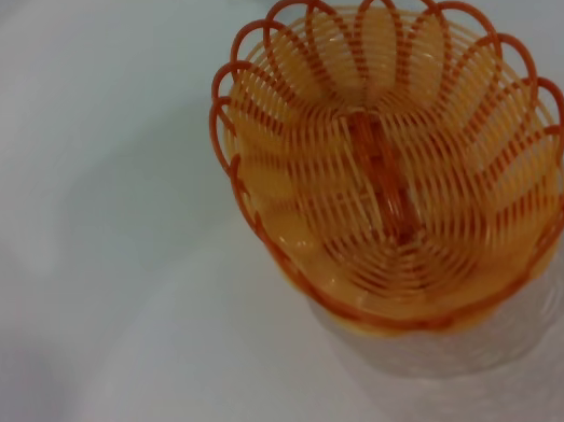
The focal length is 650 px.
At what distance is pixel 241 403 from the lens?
10.07 inches

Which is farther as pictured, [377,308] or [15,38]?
[15,38]

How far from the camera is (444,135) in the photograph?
0.964 ft

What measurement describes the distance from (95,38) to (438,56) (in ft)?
0.724

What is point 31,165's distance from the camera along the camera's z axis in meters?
0.347

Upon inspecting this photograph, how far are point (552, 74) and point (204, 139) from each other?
19.1 cm

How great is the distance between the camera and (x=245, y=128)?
283 millimetres

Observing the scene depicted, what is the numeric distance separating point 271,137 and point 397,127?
2.33 inches

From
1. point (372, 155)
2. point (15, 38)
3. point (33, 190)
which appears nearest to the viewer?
point (372, 155)

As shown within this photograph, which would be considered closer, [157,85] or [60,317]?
[60,317]

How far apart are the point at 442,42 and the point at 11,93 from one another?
247mm

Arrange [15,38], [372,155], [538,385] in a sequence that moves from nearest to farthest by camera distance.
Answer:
[538,385] < [372,155] < [15,38]

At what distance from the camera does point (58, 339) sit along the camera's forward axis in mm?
282

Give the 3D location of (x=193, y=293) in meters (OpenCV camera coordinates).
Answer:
(-0.039, 0.036, 0.289)

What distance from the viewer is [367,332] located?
0.864 feet

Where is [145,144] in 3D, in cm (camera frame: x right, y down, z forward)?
(-7.3, -3.5, 34.9)

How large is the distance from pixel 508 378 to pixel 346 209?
0.092m

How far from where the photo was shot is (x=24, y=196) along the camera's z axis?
1.097 feet

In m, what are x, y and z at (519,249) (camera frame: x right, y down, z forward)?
(0.092, 0.015, 0.253)

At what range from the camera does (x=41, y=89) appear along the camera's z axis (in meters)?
0.385

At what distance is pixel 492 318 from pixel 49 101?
267 millimetres

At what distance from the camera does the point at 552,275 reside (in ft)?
0.908
